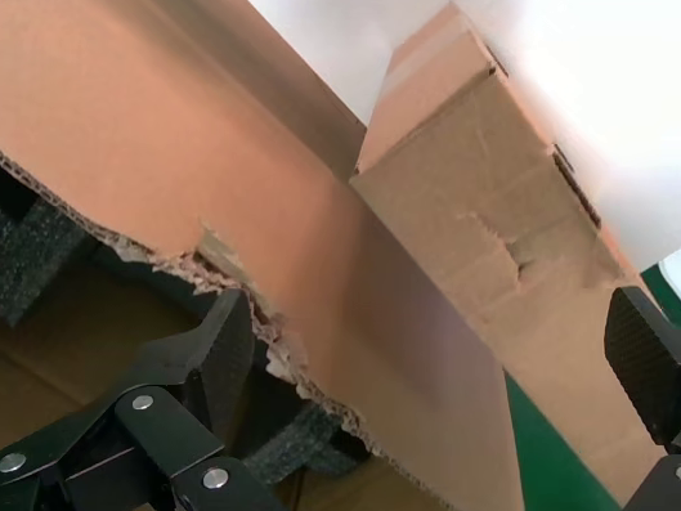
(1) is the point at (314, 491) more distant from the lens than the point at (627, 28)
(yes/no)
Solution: Yes.
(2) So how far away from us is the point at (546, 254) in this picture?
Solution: 6.8 inches.
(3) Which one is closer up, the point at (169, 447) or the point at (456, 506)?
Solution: The point at (169, 447).
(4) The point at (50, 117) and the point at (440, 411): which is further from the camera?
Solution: The point at (440, 411).
